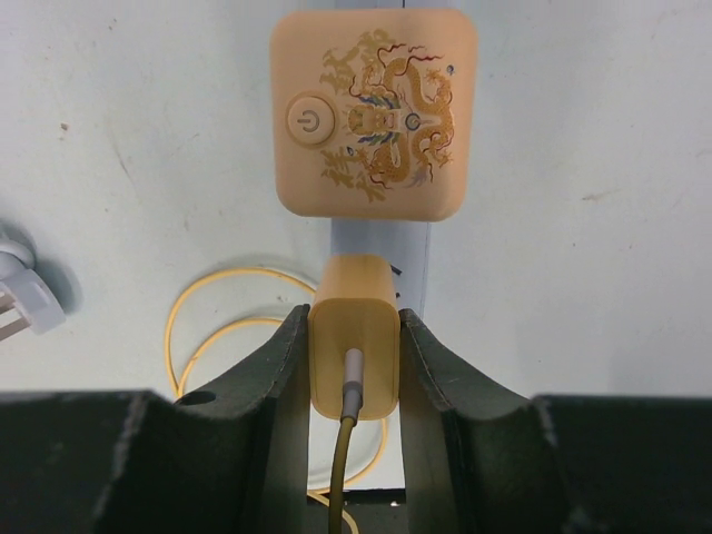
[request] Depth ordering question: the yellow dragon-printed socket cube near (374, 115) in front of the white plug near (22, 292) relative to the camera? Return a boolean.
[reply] true
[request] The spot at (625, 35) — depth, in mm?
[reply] around 175 millimetres
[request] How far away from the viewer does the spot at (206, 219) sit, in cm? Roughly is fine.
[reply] around 23 centimetres
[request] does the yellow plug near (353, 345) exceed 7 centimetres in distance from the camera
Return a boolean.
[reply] true
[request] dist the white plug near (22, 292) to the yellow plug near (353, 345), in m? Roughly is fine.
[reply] around 0.21 metres
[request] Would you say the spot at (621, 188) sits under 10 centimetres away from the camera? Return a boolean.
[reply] false
